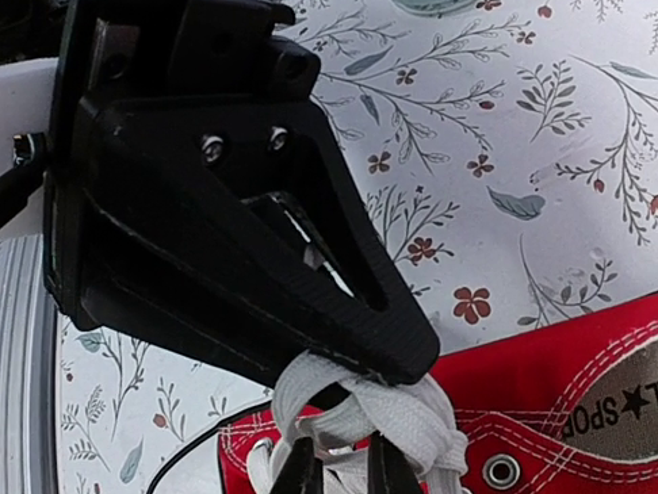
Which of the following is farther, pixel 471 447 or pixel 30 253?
pixel 30 253

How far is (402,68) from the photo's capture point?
0.860ft

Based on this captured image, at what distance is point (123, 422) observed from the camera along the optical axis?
24.2 centimetres

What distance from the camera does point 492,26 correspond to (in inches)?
9.62

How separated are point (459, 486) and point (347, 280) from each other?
0.208ft

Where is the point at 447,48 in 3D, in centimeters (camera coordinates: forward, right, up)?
(25.3, 7.1, 11.9)

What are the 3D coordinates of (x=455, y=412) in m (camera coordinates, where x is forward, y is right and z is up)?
(0.122, 0.035, -0.047)

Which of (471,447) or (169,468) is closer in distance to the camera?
(471,447)

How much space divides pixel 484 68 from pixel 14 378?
0.422 metres

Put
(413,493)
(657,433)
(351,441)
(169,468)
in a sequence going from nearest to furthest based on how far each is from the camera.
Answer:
(413,493) < (351,441) < (657,433) < (169,468)

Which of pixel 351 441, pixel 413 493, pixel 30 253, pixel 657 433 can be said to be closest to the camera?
pixel 413 493

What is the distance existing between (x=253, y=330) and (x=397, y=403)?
33mm

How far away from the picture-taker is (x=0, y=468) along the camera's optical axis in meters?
0.279

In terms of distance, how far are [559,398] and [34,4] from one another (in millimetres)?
196

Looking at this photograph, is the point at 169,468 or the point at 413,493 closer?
the point at 413,493

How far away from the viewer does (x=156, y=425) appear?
0.757ft

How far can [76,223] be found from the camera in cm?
9.6

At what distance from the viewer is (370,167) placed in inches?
9.43

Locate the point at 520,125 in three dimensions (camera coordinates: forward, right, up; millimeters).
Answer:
(207, 94, 59)

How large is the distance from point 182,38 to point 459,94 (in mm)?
179

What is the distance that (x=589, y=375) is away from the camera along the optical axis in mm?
101

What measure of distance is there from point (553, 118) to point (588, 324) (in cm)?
12.8

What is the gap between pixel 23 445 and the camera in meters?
0.279
